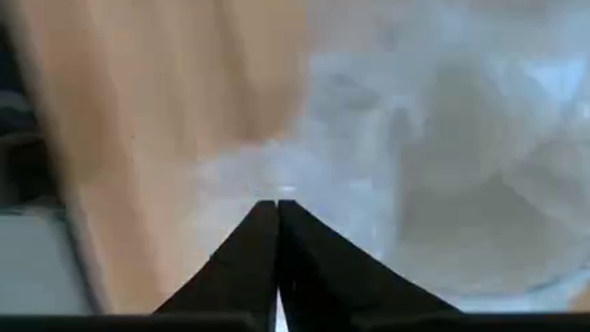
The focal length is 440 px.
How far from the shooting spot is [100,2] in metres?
0.239

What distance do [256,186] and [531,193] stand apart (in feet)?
0.455

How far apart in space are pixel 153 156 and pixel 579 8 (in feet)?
0.739

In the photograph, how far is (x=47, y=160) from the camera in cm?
26.6

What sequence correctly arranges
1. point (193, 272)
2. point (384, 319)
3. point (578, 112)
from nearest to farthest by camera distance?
point (384, 319) → point (578, 112) → point (193, 272)

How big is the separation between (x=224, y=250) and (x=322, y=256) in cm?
1.7

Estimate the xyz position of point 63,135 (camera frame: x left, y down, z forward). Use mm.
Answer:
(148, -19, 265)

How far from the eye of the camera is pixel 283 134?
0.798ft

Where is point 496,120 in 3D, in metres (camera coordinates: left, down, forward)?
(-0.096, -0.022, 0.225)

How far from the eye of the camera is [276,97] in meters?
0.239

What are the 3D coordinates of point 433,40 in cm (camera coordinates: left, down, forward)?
(-6.6, -6.1, 22.0)

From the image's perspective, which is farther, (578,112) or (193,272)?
(193,272)

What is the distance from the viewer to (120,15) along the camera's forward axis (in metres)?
0.240

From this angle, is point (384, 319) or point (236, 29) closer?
point (384, 319)

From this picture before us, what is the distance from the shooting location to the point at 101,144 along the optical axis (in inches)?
10.31

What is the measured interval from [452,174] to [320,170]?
0.066 m

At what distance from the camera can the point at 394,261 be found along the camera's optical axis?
0.825ft

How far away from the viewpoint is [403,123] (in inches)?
9.14

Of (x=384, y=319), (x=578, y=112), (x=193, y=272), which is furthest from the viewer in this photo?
(x=193, y=272)

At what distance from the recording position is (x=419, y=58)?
8.79 inches

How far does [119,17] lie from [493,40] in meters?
0.196

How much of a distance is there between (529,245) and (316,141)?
0.386 ft

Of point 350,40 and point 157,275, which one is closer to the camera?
point 350,40
